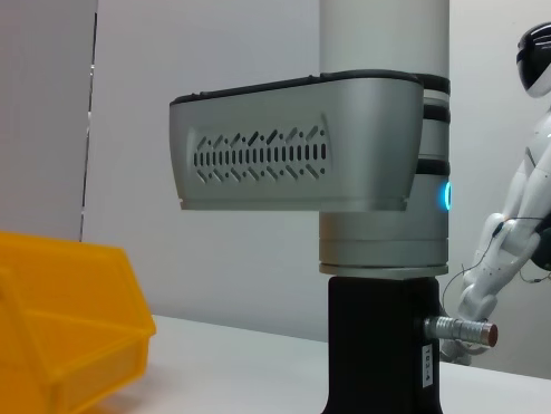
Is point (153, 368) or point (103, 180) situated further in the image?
point (103, 180)

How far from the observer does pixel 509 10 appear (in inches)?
91.54

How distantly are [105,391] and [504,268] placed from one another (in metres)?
1.516

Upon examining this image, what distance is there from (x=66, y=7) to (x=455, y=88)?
1.798 meters

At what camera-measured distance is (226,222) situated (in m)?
0.846

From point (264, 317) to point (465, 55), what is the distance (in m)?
1.783

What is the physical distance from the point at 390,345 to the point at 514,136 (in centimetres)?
224.1

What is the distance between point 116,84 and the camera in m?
0.870

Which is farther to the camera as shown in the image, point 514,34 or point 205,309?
point 514,34

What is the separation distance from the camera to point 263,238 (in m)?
0.837

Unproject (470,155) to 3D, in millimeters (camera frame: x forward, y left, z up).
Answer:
(2378, -676, 178)

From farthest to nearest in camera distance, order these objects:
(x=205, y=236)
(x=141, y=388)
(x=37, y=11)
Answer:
(x=205, y=236) → (x=37, y=11) → (x=141, y=388)

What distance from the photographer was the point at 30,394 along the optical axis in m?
0.418

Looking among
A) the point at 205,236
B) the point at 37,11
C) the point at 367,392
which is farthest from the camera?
the point at 205,236

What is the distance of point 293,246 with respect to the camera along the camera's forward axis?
83.0cm

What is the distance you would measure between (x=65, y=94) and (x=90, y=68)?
68 millimetres

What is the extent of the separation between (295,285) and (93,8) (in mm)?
427

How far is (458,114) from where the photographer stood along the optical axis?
93.52 inches

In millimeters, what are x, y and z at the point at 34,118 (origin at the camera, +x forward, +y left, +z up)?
(765, 268, 98)

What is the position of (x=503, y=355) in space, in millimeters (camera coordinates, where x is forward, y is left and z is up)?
(2289, -769, -502)

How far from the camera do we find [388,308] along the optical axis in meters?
0.266

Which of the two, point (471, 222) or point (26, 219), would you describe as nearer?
point (26, 219)

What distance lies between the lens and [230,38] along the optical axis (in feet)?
2.747
